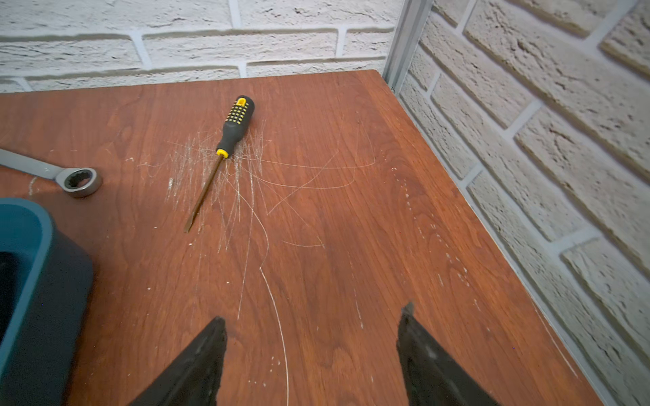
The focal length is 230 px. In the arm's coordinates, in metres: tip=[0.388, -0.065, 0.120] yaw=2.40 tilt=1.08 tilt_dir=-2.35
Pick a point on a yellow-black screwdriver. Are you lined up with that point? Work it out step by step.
Yellow-black screwdriver: pixel (235, 126)
Going straight down, the gripper lands at: (307, 352)
Gap right in the picture ≈ -0.099 m
Gap up in the picture ≈ 0.222 m
Picture right, in the arm's axes = (cos(yaw), sin(yaw)) = (cos(2.40), sin(2.40)) = (-0.737, 0.675)
Picture up, in the arm's axes = (-sin(yaw), cos(yaw)) = (-0.675, -0.737)
Move = gap right × picture right + gap up × picture up = -0.099 × (-0.737, 0.675) + 0.222 × (-0.675, -0.737) = (-0.077, -0.230) m
Target = tip + move = (0.388, -0.065) + (-0.077, -0.230) = (0.311, -0.295) m
Length of the move = √((-0.077)² + (-0.230)²) = 0.243 m
Lined up (within 0.02 m)? 0.243 ≥ 0.02, so no
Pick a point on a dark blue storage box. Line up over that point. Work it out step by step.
Dark blue storage box: pixel (48, 286)
Going straight down, the gripper lands at: (307, 352)
Gap right in the picture ≈ -0.174 m
Gap up in the picture ≈ 0.028 m
Picture right, in the arm's axes = (cos(yaw), sin(yaw)) = (cos(2.40), sin(2.40)) = (-0.737, 0.675)
Picture up, in the arm's axes = (-sin(yaw), cos(yaw)) = (-0.675, -0.737)
Move = gap right × picture right + gap up × picture up = -0.174 × (-0.737, 0.675) + 0.028 × (-0.675, -0.737) = (0.109, -0.138) m
Target = tip + move = (0.388, -0.065) + (0.109, -0.138) = (0.497, -0.203) m
Length of the move = √(0.109² + (-0.138)²) = 0.176 m
Lined up before moving (within 0.02 m)? 0.176 ≥ 0.02, so no
